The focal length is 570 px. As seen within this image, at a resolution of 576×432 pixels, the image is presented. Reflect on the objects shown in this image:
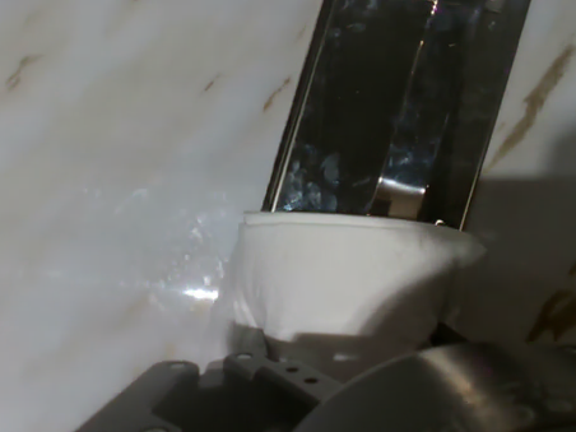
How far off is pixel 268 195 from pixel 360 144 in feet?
0.18

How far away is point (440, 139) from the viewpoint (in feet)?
0.99

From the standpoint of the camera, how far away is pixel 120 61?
1.036 ft

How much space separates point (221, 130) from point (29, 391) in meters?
0.18

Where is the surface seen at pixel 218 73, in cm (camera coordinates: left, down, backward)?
(3.8, -7.8, -31.3)

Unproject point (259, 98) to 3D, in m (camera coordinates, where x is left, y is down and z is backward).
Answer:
(0.016, -0.064, -0.312)

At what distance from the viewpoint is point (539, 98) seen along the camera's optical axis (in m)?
0.30

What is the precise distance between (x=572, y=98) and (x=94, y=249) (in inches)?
10.34

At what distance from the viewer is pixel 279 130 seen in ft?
1.02

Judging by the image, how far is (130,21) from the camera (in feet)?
1.04

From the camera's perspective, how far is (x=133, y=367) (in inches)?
12.09

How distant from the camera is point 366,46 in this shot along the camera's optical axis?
0.31 metres

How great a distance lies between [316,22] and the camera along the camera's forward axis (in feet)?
1.02

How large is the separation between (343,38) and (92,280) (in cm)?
18.8

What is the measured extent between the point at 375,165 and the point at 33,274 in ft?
0.64

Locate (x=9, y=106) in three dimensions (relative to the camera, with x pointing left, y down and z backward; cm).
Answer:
(15.7, -6.2, -31.8)

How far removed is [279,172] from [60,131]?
0.411 ft

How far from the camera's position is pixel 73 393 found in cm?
30.8
